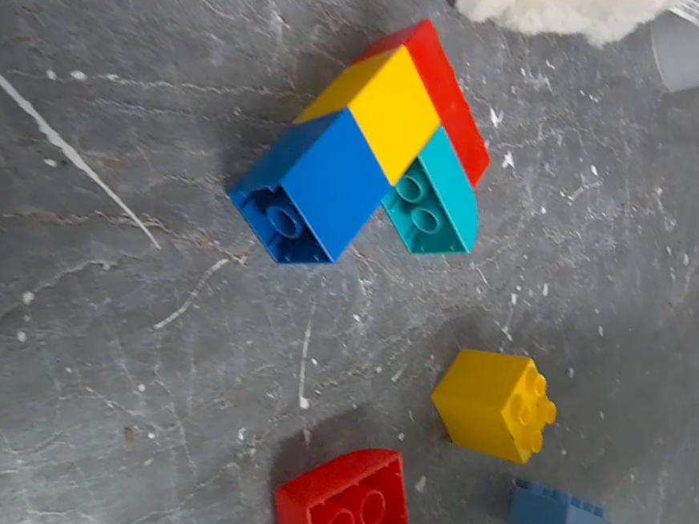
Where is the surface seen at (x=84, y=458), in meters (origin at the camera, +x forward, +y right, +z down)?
(0.150, -0.077, 0.053)

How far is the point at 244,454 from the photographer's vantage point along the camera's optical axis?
188 millimetres

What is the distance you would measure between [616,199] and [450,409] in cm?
23.9

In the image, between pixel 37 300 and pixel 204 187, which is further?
pixel 204 187

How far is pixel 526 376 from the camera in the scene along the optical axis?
0.808 feet

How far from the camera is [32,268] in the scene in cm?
14.2

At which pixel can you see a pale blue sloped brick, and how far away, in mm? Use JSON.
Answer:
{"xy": [559, 517], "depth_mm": 286}

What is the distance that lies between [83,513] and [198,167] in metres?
0.105

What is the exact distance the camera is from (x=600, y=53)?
0.392 metres

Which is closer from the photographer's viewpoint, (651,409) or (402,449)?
(402,449)

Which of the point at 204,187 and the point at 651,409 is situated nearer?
the point at 204,187

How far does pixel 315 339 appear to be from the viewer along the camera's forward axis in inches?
8.29

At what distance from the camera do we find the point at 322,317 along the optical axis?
0.213 metres

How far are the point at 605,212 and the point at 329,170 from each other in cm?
29.3

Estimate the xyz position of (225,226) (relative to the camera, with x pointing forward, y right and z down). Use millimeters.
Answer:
(184, -43, -11)

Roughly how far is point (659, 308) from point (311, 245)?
0.398 metres

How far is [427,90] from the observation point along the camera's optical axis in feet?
0.685

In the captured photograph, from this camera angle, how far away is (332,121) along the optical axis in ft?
0.583
